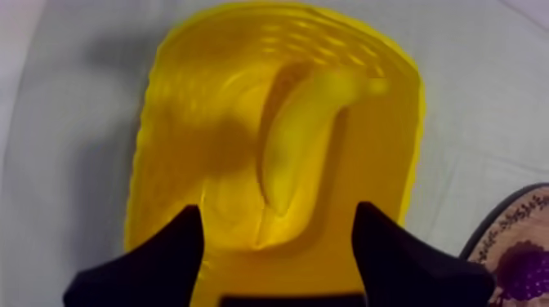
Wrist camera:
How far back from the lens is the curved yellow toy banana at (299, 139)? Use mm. I'd say 297 mm.
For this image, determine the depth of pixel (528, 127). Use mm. Close to 320 mm.
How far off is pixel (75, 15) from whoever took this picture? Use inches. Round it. About 12 in from the camera.
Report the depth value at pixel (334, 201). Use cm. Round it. It's about 29 cm away.
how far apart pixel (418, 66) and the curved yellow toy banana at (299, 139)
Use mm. Best guess: 161 mm.
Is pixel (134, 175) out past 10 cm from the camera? Yes.
